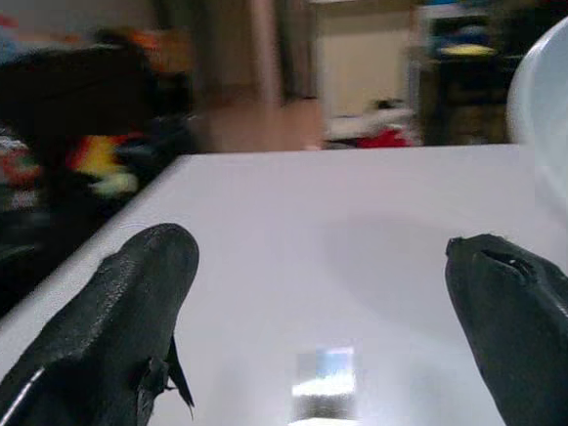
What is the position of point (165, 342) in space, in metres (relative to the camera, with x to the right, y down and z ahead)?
(-0.024, 0.026, 0.081)

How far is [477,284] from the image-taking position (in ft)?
0.277

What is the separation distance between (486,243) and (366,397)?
0.210 metres

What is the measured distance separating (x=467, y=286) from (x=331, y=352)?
9.00 inches

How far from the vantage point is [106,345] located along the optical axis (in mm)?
61

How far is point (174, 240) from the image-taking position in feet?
0.299

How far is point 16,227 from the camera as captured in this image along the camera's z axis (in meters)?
0.922

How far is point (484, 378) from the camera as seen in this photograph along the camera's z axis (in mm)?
86

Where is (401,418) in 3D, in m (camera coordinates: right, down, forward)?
(0.072, 0.126, 0.242)

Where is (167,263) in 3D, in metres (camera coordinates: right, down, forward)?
(-0.024, 0.011, 0.084)

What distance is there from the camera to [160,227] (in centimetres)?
9.4

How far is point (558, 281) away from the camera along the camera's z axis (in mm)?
69

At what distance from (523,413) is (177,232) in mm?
80

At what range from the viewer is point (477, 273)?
0.084 meters

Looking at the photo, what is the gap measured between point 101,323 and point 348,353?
0.262 meters

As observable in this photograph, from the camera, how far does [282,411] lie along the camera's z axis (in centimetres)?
25.8
